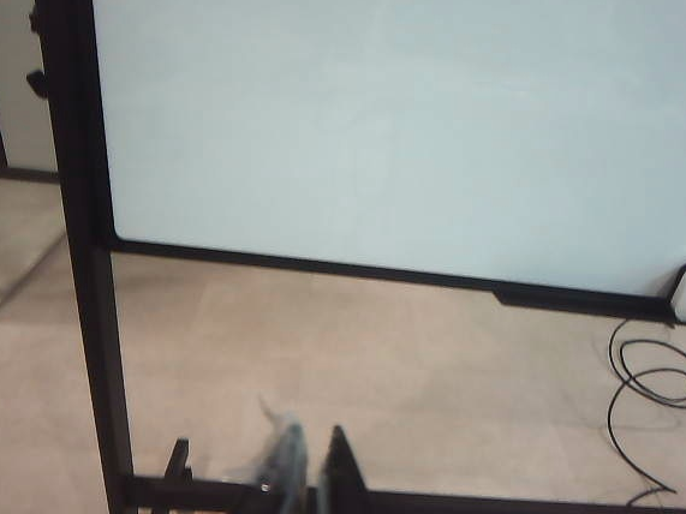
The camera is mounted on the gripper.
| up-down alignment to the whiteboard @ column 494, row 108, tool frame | 58 millimetres down |
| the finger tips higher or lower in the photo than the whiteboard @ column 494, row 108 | lower |
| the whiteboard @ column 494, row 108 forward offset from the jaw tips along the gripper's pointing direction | 392 millimetres |
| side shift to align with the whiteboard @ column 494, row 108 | 114 millimetres right |
